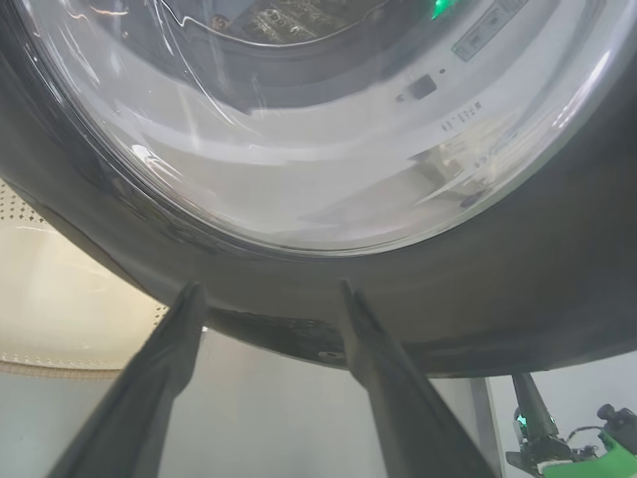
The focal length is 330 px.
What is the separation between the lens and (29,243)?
0.396 m

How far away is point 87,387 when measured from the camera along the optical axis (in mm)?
401

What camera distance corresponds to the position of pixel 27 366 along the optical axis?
1.112 feet

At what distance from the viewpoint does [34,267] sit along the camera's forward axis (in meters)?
0.399

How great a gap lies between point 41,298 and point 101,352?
0.366 ft

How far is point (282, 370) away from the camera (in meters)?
0.644

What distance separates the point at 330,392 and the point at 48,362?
1.732ft

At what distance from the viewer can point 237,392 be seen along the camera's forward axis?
553 mm

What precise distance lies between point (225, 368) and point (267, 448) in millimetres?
152

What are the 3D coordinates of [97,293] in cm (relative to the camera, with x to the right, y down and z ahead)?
(-33.2, 8.4, 45.3)

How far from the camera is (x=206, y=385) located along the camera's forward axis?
0.515 m

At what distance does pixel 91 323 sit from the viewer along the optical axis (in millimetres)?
434

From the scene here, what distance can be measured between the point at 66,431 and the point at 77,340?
0.112m

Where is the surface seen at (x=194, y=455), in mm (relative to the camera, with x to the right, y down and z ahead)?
(-182, 321, 461)

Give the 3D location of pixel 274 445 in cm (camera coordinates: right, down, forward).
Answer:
(-7.6, 35.7, 56.0)

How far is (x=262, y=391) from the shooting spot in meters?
0.591
